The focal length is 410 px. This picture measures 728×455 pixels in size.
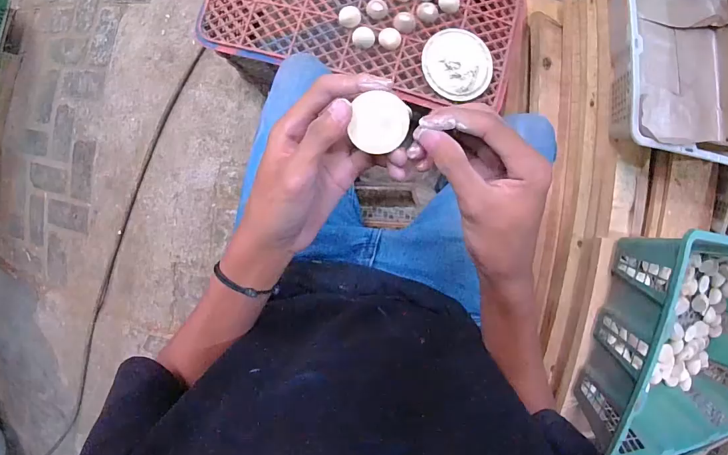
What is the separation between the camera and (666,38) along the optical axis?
0.596 m

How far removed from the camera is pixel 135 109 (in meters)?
0.991

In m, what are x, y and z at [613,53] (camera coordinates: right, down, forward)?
(0.484, -0.317, 0.626)

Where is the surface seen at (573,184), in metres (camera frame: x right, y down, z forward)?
(0.465, -0.087, 0.823)

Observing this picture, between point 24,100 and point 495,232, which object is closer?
point 495,232

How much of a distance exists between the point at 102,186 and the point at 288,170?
107.5 cm

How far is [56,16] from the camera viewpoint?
0.912 metres

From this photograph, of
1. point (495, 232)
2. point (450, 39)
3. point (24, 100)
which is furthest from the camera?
point (24, 100)

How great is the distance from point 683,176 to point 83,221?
1.571 metres

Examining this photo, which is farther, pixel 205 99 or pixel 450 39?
pixel 205 99

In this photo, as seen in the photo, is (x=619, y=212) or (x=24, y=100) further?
(x=24, y=100)

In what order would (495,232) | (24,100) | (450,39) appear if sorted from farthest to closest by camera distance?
(24,100), (450,39), (495,232)

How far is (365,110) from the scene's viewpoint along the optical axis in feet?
0.790

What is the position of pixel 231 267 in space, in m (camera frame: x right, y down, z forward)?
(-0.095, 0.030, 0.285)

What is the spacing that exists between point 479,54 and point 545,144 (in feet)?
0.733

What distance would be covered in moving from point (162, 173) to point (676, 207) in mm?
1243

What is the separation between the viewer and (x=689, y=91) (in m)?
0.599

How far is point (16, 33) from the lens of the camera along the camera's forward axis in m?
0.910

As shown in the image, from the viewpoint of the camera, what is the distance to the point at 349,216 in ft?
1.741

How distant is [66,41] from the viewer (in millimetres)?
936

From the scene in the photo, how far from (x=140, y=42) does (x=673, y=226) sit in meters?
1.403

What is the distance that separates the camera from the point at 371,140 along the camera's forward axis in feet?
0.814

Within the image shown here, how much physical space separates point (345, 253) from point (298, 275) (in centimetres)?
6.7
